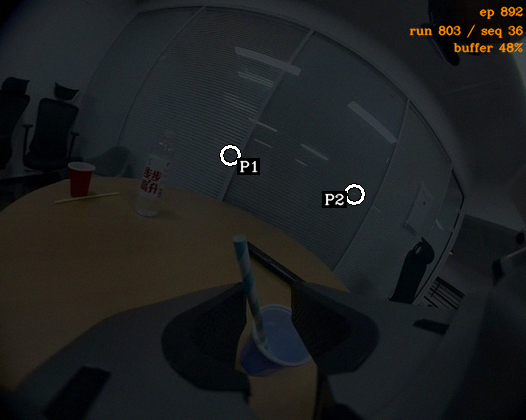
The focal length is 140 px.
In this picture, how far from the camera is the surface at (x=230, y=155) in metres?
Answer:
0.919 metres.
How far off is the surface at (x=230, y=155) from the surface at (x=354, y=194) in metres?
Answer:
0.963 metres.
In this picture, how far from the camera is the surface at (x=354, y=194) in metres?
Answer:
0.980 metres.
